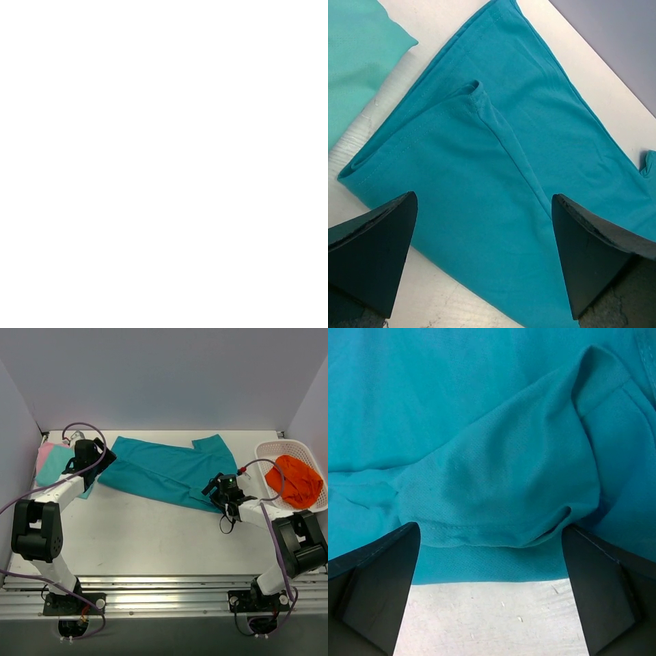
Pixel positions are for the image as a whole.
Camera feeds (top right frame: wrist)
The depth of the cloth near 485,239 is 29.4 cm.
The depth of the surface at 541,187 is 33.7 cm.
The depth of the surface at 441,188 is 26.7 cm.
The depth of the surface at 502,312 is 30.8 cm.
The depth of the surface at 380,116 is 23.9 cm.
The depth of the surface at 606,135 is 41.4 cm.
